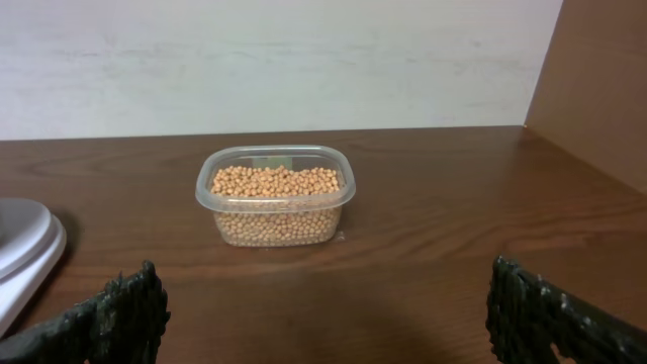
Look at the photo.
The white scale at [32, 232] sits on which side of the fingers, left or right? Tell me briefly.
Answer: Left, no doubt.
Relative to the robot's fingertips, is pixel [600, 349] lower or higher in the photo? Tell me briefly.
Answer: In the photo, pixel [600, 349] appears lower than the robot's fingertips.
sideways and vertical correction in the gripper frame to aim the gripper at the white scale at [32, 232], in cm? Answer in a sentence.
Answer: Move 27.3 cm to the left and 10.1 cm down.
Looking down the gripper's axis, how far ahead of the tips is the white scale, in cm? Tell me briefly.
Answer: Looks like 18.5 cm.
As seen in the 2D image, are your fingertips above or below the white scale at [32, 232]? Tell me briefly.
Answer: In the 2D image, the fingertips are below the white scale at [32, 232].
